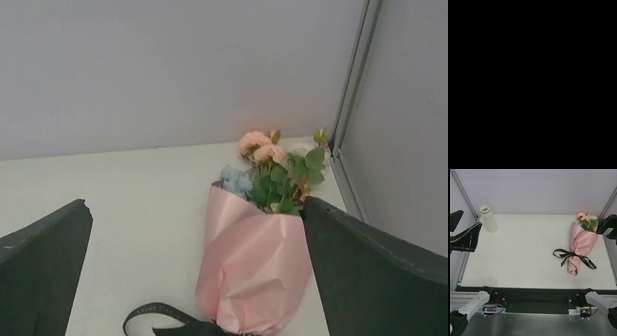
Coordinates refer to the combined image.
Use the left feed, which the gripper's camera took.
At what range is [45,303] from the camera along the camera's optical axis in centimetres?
10.3

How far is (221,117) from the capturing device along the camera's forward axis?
850 mm

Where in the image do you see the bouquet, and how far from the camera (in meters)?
(255, 260), 0.587 meters

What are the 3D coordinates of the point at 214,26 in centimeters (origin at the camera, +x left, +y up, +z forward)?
(1.9, 26.3, 68.3)

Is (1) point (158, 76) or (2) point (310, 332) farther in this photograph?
(1) point (158, 76)

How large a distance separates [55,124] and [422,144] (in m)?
0.740

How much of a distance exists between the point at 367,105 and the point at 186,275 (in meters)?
0.481

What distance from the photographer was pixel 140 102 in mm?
802

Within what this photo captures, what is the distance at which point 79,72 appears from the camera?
73.2cm

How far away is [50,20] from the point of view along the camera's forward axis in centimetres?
64.4

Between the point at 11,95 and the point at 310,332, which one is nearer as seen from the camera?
the point at 310,332

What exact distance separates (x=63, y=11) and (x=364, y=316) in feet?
2.303

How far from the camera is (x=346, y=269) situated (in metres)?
0.109

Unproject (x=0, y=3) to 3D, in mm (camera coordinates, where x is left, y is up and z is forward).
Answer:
(393, 290, 612)

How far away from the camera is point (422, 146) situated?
0.573 m

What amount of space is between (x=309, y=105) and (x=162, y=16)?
0.379 m

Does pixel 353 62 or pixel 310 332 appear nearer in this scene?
pixel 310 332

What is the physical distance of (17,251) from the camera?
8.8 centimetres
